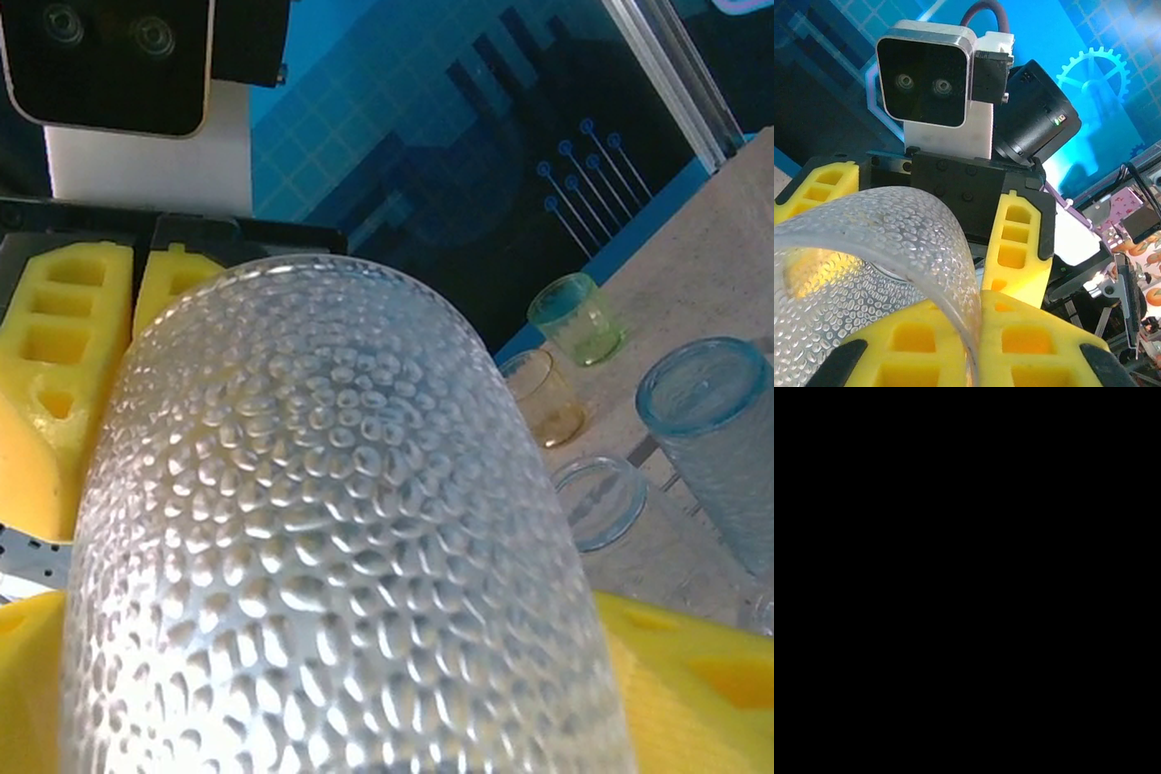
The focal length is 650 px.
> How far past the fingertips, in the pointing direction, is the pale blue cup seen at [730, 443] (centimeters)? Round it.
20 centimetres
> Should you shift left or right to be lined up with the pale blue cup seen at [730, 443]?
right
